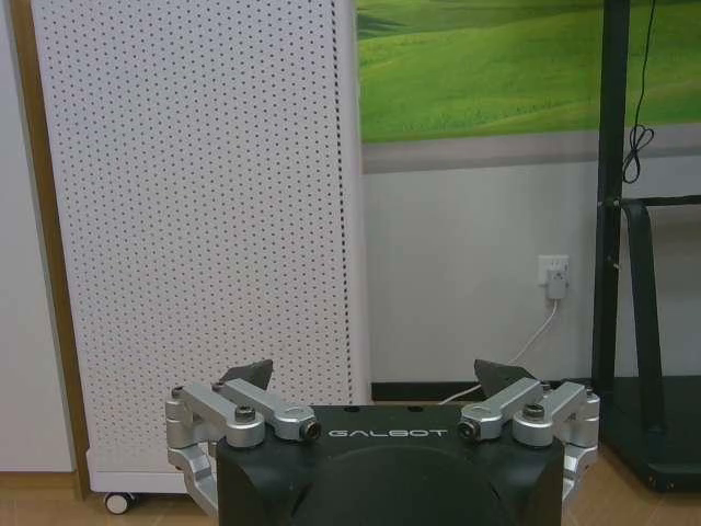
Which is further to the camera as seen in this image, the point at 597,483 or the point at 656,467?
the point at 597,483

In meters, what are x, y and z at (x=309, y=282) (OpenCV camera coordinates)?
(-0.078, 0.019, 0.750)

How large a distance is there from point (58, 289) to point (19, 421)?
29.0 cm

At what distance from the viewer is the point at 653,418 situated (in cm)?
91.5

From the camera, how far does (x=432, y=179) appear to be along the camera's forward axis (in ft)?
3.916

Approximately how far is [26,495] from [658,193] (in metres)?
1.686

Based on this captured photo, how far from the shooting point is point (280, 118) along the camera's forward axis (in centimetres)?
71.4

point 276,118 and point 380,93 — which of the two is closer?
point 276,118

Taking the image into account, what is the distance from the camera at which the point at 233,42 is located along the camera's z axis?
701 millimetres

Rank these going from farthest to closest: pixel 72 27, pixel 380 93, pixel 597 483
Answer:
pixel 380 93 → pixel 597 483 → pixel 72 27

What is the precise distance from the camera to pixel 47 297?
0.809 m

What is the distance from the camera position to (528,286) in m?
1.217

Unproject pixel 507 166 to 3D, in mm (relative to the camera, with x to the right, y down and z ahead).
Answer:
(417, -287, 1173)

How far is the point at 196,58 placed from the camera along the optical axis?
709 mm

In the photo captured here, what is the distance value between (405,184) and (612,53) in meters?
0.565

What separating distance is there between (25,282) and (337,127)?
653 millimetres

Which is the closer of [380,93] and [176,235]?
[176,235]

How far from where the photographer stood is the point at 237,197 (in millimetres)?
737

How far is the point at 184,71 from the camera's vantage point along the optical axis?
71.3 centimetres

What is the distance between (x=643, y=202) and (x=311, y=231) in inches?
29.16

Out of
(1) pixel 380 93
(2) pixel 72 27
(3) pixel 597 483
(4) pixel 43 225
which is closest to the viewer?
(2) pixel 72 27

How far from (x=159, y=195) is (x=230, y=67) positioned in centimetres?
24.8

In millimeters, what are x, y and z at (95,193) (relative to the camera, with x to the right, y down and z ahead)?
(-455, -137, 752)
